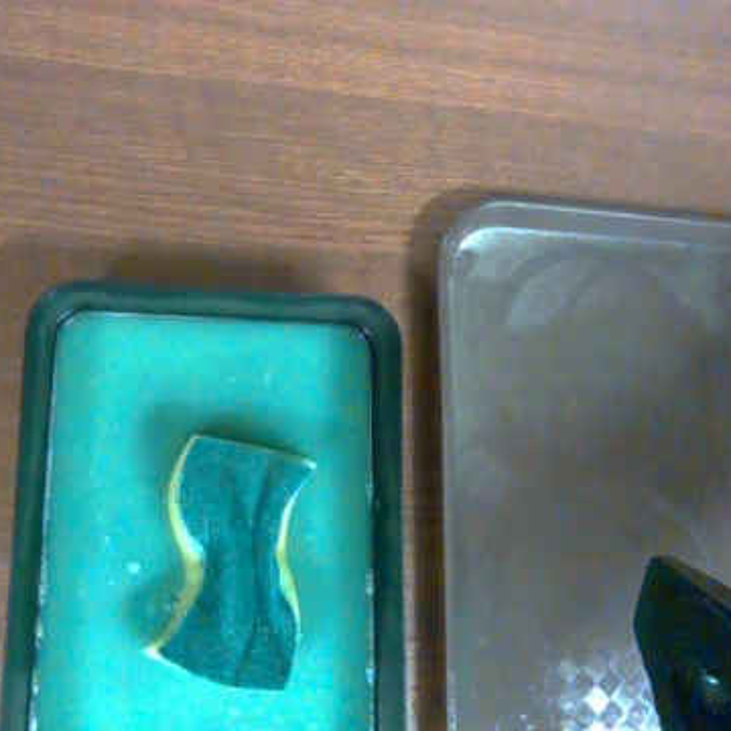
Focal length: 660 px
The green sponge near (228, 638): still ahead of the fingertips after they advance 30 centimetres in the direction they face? no
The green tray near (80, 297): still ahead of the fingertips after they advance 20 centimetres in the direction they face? yes
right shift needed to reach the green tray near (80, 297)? no
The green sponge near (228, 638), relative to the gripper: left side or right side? left
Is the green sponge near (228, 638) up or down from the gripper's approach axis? down
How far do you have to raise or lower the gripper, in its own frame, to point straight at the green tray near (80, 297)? down by 4.6 centimetres
